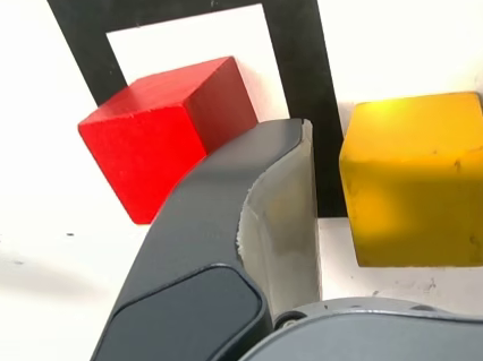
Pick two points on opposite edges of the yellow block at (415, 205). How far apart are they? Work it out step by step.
True span ≈ 5.4 cm
Endpoints: (415, 97), (415, 265)
Apparent span = 265 - 97 = 168 px
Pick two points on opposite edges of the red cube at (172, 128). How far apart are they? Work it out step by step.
True span ≈ 5.5 cm
Endpoints: (106, 177), (242, 79)
Apparent span = √((242 - 106)² + (177 - 79)²) = 168 px
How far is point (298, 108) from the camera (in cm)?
16.0
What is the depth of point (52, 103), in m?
0.183
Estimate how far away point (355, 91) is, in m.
0.152
